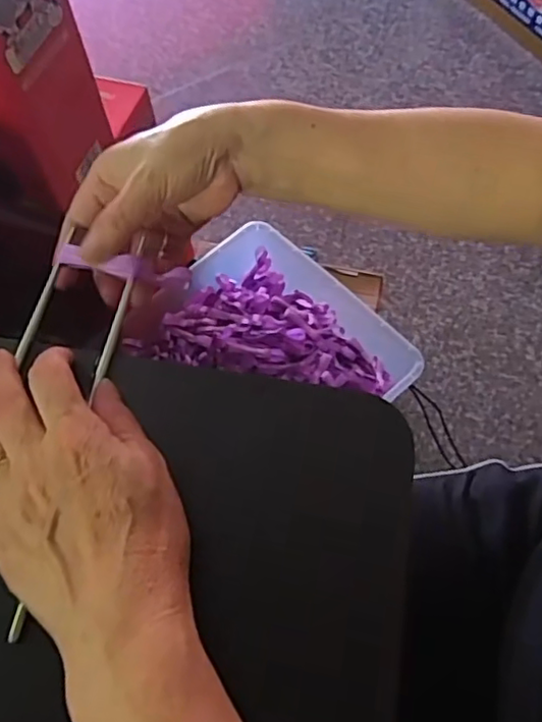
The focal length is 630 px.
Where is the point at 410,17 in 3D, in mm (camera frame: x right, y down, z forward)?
(392, -971, 1691)

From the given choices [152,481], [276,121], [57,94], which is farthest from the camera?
[57,94]

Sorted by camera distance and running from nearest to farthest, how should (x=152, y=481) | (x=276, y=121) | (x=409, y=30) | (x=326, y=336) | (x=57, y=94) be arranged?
(x=152, y=481) → (x=276, y=121) → (x=57, y=94) → (x=326, y=336) → (x=409, y=30)

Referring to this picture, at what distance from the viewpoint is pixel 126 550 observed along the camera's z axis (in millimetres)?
267

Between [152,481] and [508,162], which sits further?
[508,162]

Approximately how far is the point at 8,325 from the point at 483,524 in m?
0.535

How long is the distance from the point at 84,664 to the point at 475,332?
3.594 ft

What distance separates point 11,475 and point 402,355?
1.739 feet

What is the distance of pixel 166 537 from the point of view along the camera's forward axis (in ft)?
0.917

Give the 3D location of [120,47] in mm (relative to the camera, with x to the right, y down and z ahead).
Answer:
(-414, -873, 1672)

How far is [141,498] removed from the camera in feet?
0.919

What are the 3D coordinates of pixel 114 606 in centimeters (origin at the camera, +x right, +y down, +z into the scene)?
(-6.1, 9.5, 25.5)

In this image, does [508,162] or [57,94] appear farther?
[57,94]

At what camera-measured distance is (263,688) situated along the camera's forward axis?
438 millimetres

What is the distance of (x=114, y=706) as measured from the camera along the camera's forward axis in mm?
240

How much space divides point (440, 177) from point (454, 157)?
1.5cm

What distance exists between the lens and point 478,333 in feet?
4.019

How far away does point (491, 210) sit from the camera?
1.293ft

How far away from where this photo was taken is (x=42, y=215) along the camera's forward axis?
23.35 inches

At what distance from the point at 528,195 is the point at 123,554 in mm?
310

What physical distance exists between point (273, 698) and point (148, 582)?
9.02 inches

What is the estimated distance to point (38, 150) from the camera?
1.664ft
